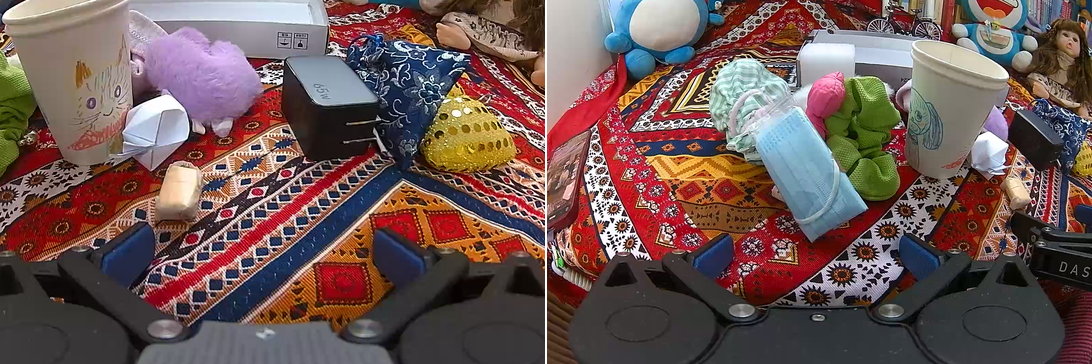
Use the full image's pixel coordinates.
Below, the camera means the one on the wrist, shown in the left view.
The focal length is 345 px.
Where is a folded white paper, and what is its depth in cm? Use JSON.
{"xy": [155, 130], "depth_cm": 17.3}
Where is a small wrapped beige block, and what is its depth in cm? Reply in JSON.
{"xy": [178, 193], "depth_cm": 15.9}
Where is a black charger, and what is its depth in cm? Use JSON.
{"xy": [325, 108], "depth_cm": 17.9}
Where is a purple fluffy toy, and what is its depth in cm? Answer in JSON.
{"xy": [197, 75], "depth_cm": 20.0}
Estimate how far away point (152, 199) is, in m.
0.168
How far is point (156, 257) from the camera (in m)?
0.142
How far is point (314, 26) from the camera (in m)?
0.279
